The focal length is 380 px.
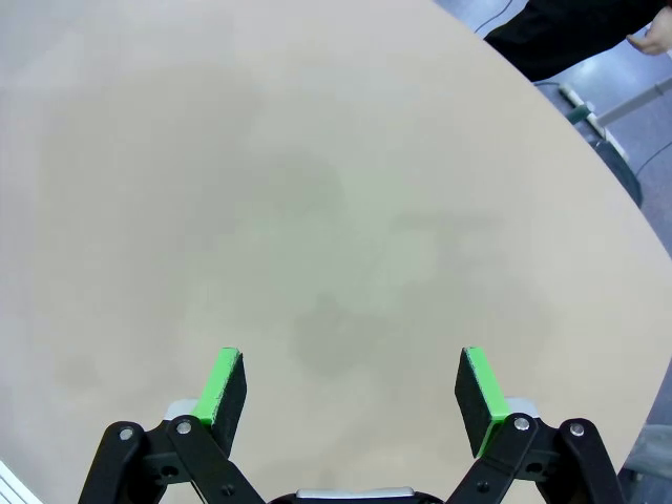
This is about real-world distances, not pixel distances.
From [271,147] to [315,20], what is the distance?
0.444 feet

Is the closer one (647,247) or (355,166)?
(355,166)

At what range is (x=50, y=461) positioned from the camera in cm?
21.2

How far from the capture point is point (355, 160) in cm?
28.4

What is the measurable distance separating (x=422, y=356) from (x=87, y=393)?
254mm

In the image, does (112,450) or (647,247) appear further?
(647,247)

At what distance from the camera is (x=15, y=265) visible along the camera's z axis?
0.226 m

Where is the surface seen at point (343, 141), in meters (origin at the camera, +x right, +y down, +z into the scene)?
(0.005, -0.092, 0.284)

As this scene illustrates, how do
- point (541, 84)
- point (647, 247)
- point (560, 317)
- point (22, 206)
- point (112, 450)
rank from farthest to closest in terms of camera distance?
1. point (541, 84)
2. point (647, 247)
3. point (560, 317)
4. point (22, 206)
5. point (112, 450)

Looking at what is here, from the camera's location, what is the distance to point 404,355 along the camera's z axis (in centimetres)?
27.3

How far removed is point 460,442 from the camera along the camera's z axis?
0.893ft

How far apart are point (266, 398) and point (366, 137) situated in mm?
209

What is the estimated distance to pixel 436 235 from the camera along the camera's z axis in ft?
0.946

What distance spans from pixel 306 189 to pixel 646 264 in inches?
15.29

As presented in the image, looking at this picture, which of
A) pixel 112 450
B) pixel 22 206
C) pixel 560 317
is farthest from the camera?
pixel 560 317

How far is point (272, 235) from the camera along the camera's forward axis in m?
0.266

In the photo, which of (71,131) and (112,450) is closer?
(112,450)

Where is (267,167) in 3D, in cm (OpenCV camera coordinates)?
(-5.2, -6.8, 27.1)

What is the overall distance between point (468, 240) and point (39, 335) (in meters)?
0.349

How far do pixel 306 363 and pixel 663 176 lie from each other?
2.311 meters

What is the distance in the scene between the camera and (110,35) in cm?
26.0

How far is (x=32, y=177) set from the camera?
236 millimetres

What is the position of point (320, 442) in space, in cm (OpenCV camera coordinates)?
(-1.2, 13.1, 25.4)
